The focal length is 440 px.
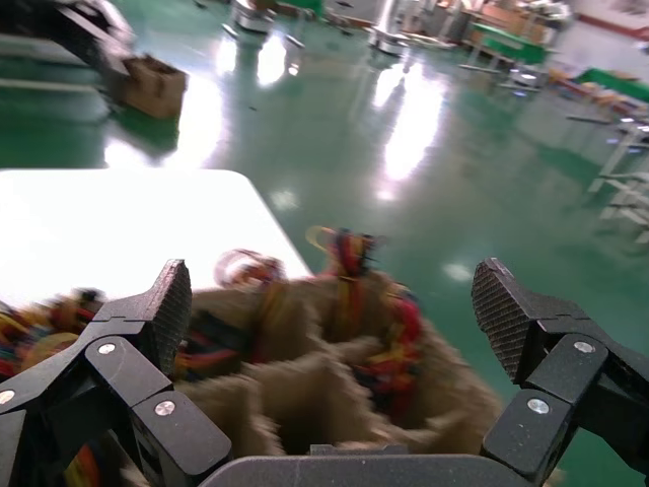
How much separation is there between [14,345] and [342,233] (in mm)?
304

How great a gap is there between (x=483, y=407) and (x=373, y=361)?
0.348ft

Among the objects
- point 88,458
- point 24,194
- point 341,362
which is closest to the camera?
point 88,458

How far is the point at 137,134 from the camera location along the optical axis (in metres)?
2.303

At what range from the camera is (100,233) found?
77.9 centimetres

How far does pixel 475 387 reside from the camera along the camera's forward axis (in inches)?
15.69

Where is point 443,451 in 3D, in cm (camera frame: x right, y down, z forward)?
(11.1, 19.6, 41.8)

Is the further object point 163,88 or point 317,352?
point 163,88

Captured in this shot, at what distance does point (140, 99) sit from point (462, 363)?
2590mm

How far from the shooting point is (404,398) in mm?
450

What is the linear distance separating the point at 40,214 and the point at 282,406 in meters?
0.635

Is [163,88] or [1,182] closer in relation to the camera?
[1,182]

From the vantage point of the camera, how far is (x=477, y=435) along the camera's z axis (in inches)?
15.53

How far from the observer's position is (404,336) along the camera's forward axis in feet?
1.405

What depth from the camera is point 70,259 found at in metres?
0.711

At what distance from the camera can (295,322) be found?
1.530 ft

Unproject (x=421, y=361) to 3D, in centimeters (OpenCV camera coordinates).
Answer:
(9.4, 11.6, 43.7)

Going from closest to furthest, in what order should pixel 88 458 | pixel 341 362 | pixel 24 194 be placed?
pixel 88 458, pixel 341 362, pixel 24 194

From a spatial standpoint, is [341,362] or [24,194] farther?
[24,194]

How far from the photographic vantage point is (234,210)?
96.0 cm

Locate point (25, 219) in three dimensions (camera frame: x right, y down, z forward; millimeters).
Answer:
(-530, -42, 752)

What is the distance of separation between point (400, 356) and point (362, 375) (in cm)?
4.1

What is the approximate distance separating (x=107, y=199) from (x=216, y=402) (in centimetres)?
65.1
